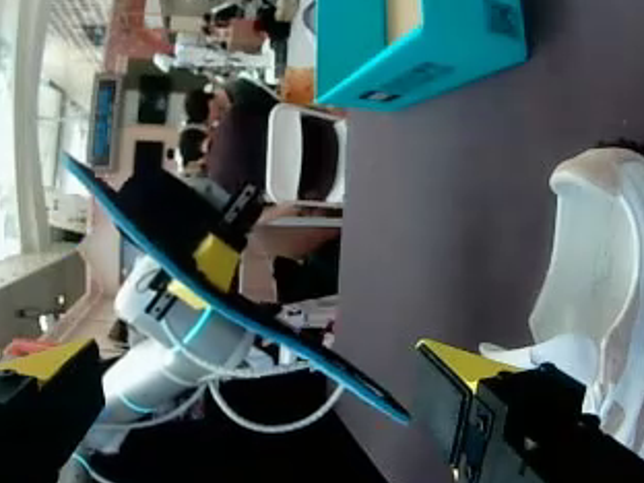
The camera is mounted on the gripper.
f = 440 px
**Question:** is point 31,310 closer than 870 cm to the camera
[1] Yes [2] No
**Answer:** 1

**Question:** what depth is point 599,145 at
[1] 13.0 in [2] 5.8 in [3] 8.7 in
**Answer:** 1

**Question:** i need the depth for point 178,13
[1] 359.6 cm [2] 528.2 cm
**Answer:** 2

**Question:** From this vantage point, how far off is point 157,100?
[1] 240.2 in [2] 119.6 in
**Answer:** 1

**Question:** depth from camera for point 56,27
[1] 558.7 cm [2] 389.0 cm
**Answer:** 1

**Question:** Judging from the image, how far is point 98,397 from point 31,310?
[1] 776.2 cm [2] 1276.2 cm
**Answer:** 1

